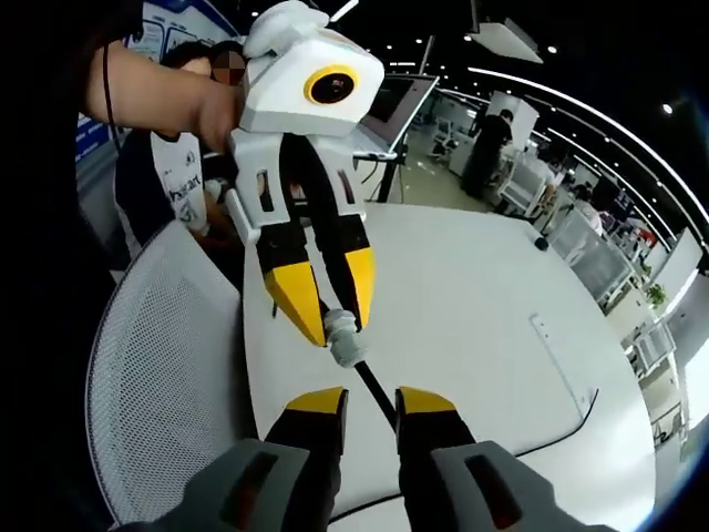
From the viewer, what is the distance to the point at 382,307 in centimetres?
39.1

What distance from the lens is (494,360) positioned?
0.357 meters

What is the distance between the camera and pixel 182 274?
9.01 inches

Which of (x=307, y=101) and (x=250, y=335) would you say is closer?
(x=307, y=101)

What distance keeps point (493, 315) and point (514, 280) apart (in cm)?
19.0

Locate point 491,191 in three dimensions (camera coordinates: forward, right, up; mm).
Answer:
(3198, 2057, 1353)

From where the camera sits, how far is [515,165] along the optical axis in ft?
7.178

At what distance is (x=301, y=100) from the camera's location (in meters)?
0.098

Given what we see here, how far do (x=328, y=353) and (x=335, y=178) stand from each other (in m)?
0.244

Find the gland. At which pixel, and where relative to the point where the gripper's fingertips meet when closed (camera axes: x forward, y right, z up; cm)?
(345, 338), offset (-0.3, -1.4, 2.8)

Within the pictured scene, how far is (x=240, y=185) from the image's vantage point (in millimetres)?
107

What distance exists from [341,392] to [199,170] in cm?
84.7

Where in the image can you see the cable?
[379, 395]

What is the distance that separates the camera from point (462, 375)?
0.327 m

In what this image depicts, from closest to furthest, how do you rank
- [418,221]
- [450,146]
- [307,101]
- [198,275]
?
[307,101] → [198,275] → [418,221] → [450,146]

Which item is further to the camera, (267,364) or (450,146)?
(450,146)

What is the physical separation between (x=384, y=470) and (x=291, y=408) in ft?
0.749

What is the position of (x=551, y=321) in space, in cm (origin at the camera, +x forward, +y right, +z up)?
(46.8, 49.9, -12.3)

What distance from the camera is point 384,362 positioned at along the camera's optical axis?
32.1cm
